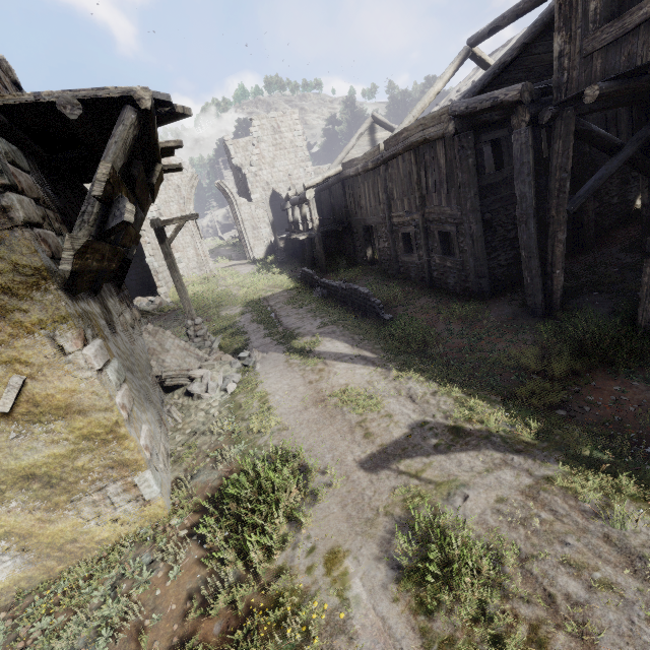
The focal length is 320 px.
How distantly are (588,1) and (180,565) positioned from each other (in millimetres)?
12262

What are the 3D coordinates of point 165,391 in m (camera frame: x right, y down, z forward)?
(-4.55, 1.89, 9.25)

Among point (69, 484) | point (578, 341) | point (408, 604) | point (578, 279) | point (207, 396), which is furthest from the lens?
point (578, 279)

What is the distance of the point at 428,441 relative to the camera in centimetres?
544

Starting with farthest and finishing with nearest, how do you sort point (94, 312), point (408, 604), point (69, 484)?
1. point (94, 312)
2. point (69, 484)
3. point (408, 604)

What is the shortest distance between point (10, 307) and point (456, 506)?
6.25 m

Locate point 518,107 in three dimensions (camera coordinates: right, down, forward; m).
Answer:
(4.74, -5.33, 7.96)

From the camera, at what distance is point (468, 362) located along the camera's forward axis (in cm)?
756

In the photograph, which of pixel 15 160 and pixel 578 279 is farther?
pixel 578 279

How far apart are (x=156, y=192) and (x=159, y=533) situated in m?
8.20

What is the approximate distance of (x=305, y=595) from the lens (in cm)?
376

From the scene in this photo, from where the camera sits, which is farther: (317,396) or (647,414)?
(317,396)

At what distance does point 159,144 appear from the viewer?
23.1 ft

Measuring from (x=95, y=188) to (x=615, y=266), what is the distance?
1321 cm

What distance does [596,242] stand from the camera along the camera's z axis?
1190 cm

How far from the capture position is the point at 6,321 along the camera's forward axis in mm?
4070

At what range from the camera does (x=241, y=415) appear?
24.7 ft

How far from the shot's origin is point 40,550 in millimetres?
4652

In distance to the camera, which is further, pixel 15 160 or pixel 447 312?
pixel 447 312

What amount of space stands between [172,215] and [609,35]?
26.6 metres

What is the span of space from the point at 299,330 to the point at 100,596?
8258 millimetres

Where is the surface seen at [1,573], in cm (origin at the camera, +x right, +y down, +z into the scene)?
(-449, 345, 452)

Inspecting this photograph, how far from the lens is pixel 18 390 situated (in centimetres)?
417
